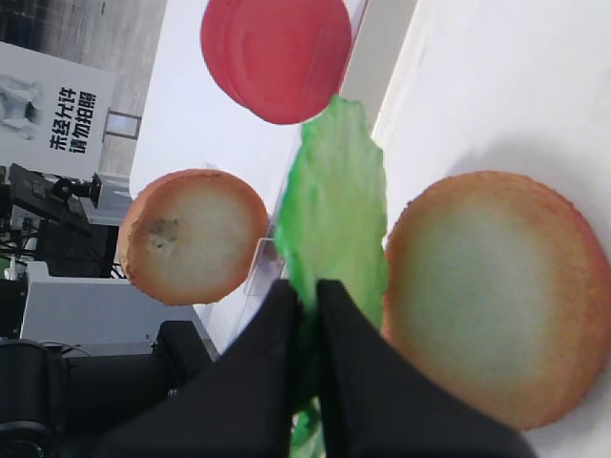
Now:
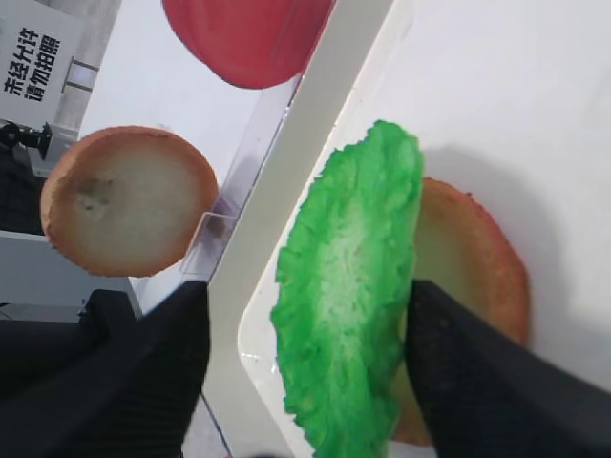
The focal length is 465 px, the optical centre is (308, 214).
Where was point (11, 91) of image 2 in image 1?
[57, 147]
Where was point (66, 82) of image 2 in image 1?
[105, 132]
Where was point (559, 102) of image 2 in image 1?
[569, 102]
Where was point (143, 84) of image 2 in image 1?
[185, 128]
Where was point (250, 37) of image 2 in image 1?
[284, 79]
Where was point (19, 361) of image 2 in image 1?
[106, 393]
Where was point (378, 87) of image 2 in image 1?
[403, 106]
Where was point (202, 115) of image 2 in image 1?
[244, 150]
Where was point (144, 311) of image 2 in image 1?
[211, 336]
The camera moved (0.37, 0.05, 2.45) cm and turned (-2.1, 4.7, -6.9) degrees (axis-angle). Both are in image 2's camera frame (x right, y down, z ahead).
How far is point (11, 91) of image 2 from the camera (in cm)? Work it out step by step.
Same point in image 1: (57, 147)
Lens distortion: small
Corrected for the turn = (57, 147) rotated by (2.1, -4.7, 6.9) degrees = (15, 92)
Parallax in x = 15 - 11 = 4 px, too small to triangulate
Estimated depth: about 245.3 cm
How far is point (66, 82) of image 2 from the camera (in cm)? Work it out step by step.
Same point in image 1: (105, 132)
Lens distortion: small
Corrected for the turn = (105, 132) rotated by (2.1, -4.7, 6.9) degrees = (69, 83)
Parallax in x = 69 - 66 = 3 px, too small to triangulate
Estimated depth: about 257.2 cm
